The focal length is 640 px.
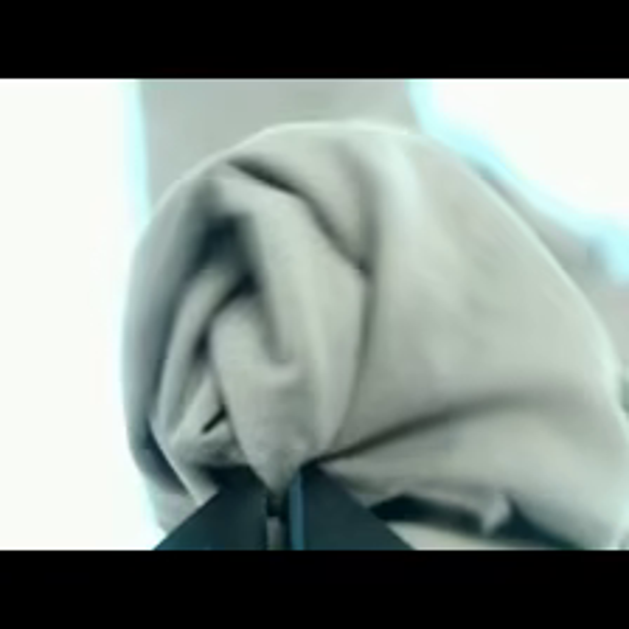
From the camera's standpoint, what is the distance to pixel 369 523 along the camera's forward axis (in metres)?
0.143
